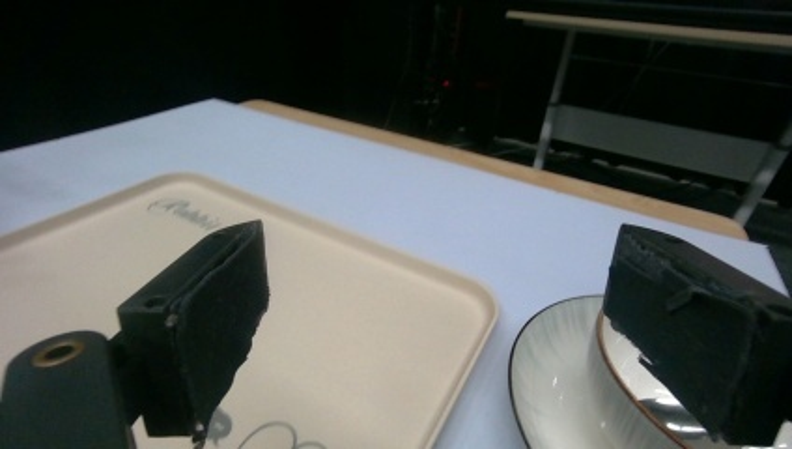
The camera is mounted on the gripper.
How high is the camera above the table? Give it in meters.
0.212 metres
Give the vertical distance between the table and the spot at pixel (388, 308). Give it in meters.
0.000 metres
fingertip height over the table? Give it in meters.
0.147 metres
